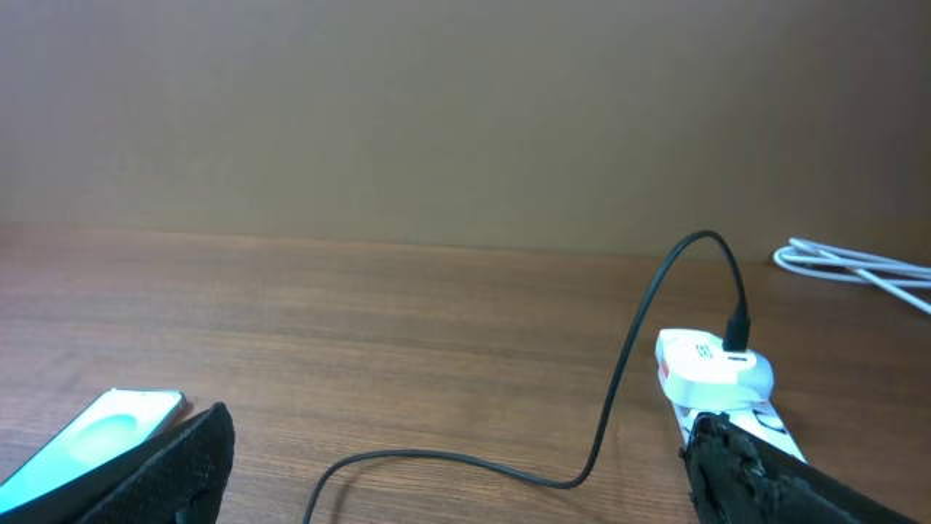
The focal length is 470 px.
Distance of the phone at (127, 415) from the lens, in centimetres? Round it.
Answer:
35
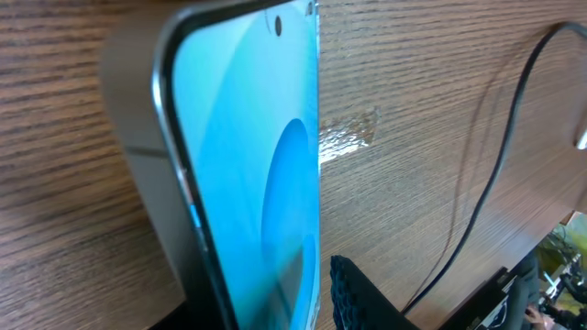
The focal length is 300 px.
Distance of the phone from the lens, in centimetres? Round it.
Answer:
6
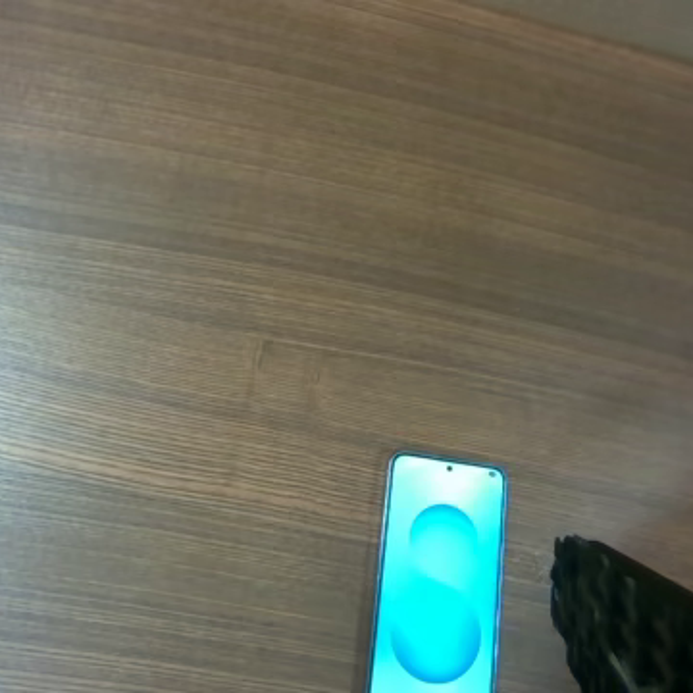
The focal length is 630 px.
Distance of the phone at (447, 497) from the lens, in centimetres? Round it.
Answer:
36
